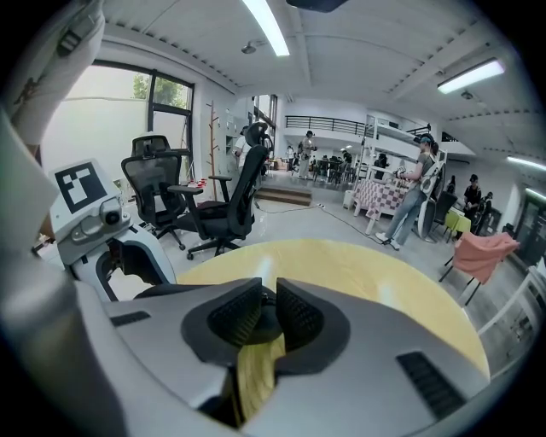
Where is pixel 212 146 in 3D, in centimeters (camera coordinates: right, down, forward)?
(-86.8, -99.5, 161.8)

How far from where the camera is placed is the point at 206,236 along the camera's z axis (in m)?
0.883

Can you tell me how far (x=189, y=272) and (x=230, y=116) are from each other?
120.97 inches

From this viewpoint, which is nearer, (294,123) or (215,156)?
(215,156)

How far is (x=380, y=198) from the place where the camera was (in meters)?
1.414

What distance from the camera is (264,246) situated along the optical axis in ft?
0.926

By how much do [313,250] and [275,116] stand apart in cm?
609.0

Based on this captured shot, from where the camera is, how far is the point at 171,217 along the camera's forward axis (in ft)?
3.761

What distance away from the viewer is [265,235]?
166.3 centimetres

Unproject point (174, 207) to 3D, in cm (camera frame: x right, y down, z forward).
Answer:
(-100.7, -8.0, 113.4)

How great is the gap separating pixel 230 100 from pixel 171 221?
3180mm

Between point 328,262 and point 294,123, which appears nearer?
point 328,262

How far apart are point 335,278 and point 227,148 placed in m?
2.960

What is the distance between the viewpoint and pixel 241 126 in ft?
8.874

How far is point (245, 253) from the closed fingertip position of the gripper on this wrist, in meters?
0.164

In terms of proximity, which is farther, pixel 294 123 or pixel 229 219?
pixel 294 123

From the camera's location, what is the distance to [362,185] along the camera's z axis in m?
2.004

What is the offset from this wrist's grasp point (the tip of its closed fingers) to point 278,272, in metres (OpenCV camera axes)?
(0.018, 0.050, 0.113)

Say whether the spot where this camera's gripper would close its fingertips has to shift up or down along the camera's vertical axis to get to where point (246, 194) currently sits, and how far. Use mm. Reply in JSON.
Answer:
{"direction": "up", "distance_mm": 221}

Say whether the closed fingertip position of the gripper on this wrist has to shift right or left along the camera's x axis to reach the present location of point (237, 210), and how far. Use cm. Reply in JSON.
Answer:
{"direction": "left", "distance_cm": 24.5}

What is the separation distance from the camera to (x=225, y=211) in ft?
3.679

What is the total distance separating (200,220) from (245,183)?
1.354 feet

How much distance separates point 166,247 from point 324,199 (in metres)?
3.308

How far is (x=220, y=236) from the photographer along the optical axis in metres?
0.936

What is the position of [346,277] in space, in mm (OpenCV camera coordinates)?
(137, 115, 203)

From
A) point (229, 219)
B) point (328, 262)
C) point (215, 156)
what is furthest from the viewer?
point (215, 156)

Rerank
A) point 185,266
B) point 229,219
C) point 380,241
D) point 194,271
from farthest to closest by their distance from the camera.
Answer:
point 380,241 → point 185,266 → point 229,219 → point 194,271
